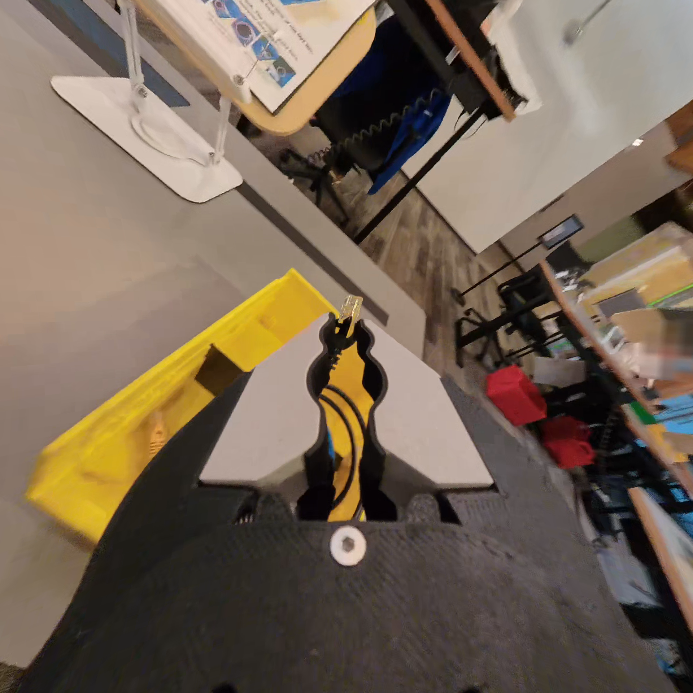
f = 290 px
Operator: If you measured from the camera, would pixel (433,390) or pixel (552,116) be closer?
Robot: pixel (433,390)
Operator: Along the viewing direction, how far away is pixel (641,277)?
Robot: 3.35 m
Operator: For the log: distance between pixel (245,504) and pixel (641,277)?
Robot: 4.82 m
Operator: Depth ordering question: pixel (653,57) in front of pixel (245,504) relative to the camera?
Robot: no
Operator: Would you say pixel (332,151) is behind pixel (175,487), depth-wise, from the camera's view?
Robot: yes
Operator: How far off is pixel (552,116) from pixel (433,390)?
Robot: 4.93 m
